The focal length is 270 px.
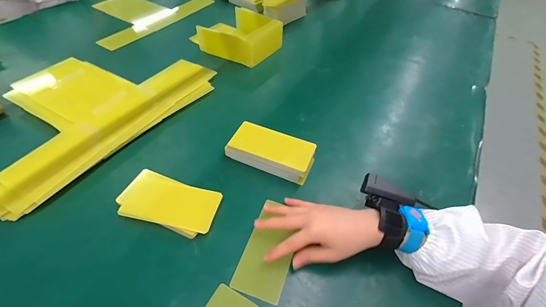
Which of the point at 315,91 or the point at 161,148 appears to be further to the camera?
the point at 315,91

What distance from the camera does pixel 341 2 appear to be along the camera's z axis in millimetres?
1033

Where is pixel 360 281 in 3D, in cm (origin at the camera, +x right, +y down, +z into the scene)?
(11.9, 17.4, 37.1)

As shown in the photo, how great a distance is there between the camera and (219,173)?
47.4cm

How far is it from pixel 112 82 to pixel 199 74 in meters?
0.177

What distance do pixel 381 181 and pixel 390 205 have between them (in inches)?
1.36

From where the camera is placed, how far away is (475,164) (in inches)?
19.70

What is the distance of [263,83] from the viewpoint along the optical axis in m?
0.676

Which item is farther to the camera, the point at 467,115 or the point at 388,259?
the point at 467,115

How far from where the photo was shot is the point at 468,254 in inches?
12.44

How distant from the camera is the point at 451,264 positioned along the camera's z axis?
0.318 metres

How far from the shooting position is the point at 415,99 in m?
0.658

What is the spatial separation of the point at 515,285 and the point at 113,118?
64.2 cm

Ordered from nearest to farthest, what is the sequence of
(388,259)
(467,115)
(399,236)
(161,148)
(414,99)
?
(399,236) < (388,259) < (161,148) < (467,115) < (414,99)

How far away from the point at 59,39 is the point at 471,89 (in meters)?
1.196

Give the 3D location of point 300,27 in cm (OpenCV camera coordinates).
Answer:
(8.6, -40.2, 87.2)

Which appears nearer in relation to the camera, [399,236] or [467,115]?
[399,236]

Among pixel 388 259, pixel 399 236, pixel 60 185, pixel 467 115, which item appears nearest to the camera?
pixel 399 236

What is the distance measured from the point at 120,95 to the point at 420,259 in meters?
0.584

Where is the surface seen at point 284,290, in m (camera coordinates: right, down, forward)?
(0.015, 0.176, 0.351)

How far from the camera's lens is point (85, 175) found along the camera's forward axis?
17.67 inches

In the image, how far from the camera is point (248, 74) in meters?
0.690

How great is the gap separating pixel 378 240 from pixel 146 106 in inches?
18.36
